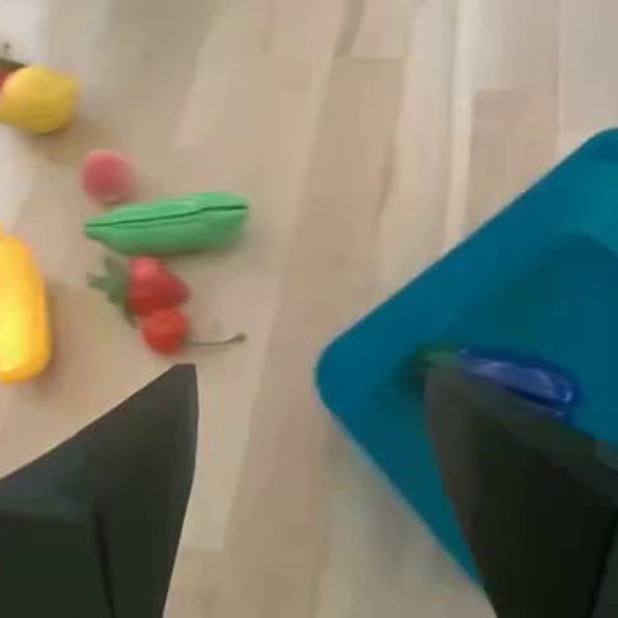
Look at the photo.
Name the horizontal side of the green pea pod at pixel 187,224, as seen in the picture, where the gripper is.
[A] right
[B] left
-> A
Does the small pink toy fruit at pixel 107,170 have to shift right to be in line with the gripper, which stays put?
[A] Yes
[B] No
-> A
